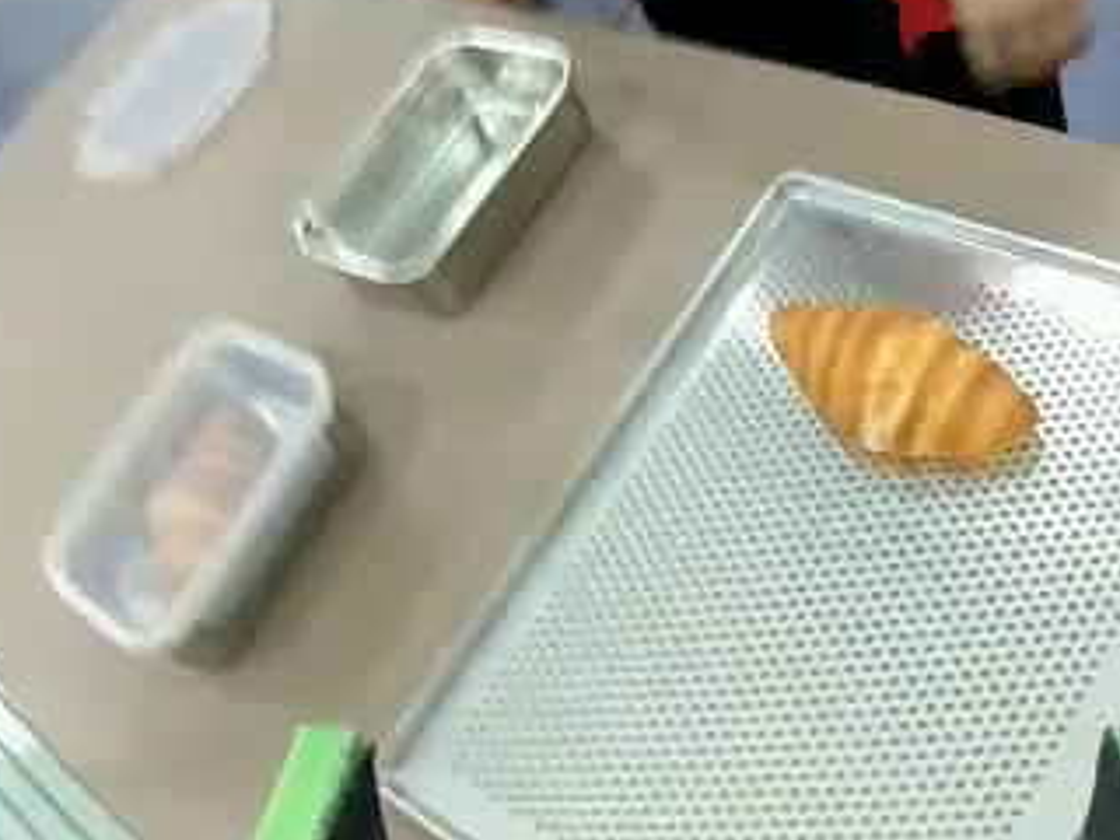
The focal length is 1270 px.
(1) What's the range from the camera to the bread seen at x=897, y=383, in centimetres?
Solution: 58.7
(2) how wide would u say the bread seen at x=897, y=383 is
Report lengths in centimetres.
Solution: 7.3
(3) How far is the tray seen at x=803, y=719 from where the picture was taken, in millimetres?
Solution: 559
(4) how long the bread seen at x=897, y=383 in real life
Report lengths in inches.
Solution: 4.8
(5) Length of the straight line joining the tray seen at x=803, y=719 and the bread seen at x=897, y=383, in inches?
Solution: 6.3
